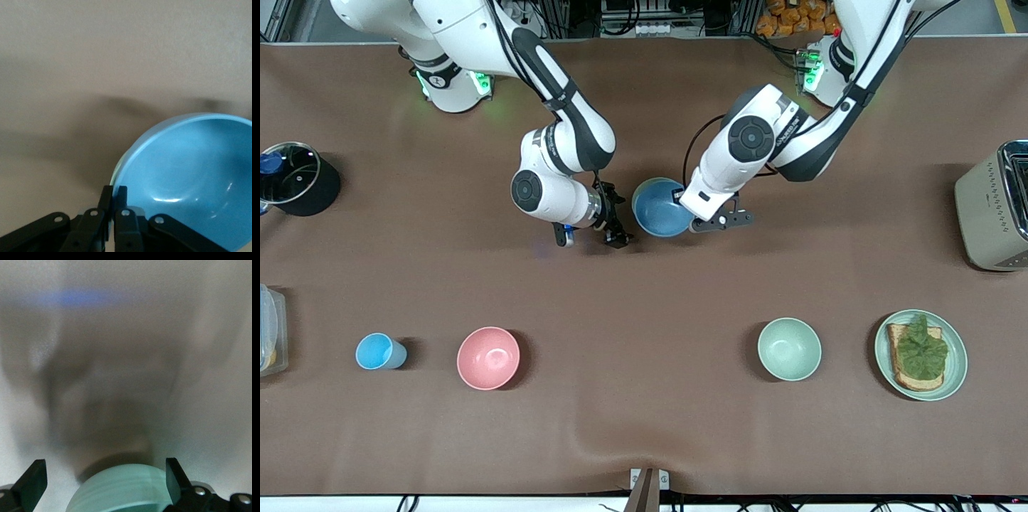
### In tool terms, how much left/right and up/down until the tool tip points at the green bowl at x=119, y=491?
right 1.0 cm / down 2.0 cm

